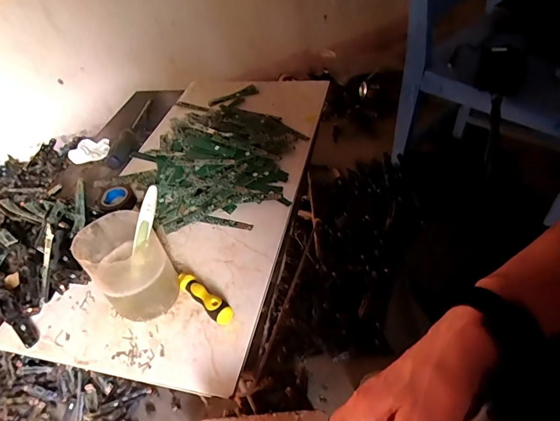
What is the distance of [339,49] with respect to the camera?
1.298 meters

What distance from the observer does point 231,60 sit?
1366 millimetres

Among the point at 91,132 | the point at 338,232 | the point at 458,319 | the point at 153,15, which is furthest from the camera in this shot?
the point at 91,132

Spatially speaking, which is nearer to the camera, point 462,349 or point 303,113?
point 462,349

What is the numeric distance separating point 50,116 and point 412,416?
1384 millimetres

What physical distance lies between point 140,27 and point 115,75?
6.97 inches

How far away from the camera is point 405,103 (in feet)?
2.800

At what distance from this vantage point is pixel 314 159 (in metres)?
1.167

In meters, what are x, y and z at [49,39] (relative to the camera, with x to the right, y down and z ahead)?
(-0.678, -0.503, 1.138)

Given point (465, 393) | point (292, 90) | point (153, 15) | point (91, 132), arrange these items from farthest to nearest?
1. point (91, 132)
2. point (153, 15)
3. point (292, 90)
4. point (465, 393)

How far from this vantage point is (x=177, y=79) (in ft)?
4.482

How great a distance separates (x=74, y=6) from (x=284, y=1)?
2.005 feet

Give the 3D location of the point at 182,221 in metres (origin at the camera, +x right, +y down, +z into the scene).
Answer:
(-0.132, 0.015, 0.525)

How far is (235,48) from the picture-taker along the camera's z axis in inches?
52.48

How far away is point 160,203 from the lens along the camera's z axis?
21.84 inches

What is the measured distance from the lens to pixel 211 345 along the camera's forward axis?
39.6 cm

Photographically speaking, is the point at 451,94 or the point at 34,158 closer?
the point at 451,94

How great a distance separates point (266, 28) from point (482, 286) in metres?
1.197

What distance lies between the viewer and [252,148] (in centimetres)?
58.4

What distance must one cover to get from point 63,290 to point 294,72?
1156 millimetres

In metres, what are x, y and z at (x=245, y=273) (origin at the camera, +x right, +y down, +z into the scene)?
(-0.041, 0.075, 0.457)

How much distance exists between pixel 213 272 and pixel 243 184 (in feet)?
0.474

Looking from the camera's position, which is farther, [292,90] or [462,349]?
[292,90]
